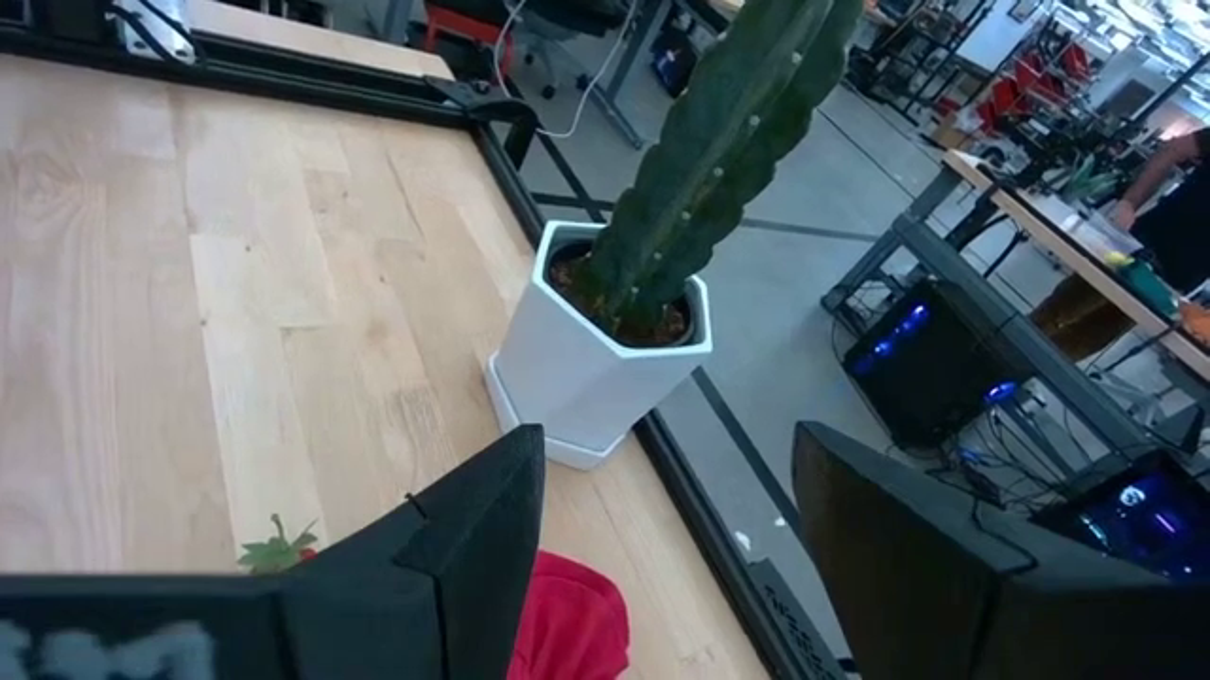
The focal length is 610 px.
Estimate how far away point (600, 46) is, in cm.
354.7
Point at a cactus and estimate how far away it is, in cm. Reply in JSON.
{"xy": [770, 68], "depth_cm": 30.5}
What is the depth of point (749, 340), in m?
2.414
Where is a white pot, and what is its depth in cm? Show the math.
Position in the image: (577, 384)
Opposite edges: (515, 310), (670, 392)
Apparent size = √((670 − 515)² + (392 − 310)²) = 175 px
Physical size ≈ 11.9 cm
Distance from the camera = focal length × physical size / apparent size = 610 × 11.9 / 175 = 41.5 cm
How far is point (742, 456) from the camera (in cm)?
192.8
